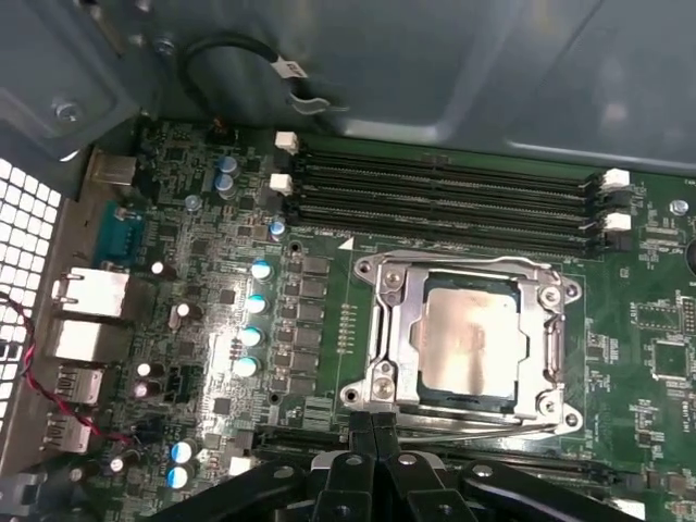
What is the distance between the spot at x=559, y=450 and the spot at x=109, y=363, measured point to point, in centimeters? Approx. 18.9 centimeters.
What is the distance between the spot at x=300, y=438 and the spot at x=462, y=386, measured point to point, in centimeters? Approx. 6.9 centimeters.
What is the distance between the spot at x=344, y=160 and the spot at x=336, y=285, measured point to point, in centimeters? Approx. 5.9 centimeters.
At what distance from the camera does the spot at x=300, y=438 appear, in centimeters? Approx. 17.4 centimeters.
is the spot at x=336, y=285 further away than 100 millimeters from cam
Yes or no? Yes.
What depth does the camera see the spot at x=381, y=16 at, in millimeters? Approx. 140 millimeters.
